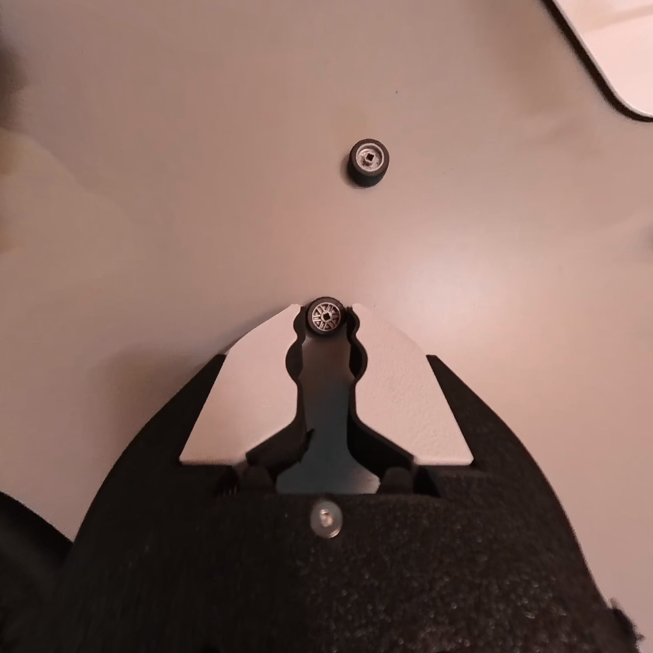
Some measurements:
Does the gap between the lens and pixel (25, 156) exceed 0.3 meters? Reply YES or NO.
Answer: NO
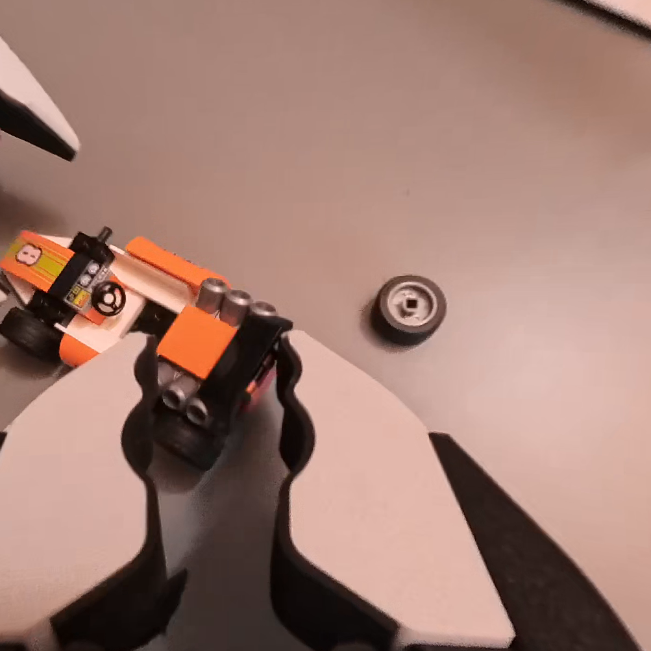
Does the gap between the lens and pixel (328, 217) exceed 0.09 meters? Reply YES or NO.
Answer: YES
